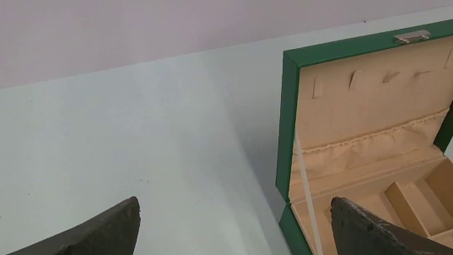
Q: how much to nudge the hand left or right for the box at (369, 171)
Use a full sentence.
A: Lining my fingers up with the box at (369, 171) takes a sideways move of 164 millimetres to the right.
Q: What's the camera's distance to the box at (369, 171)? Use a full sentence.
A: The distance from the camera to the box at (369, 171) is 400 millimetres.
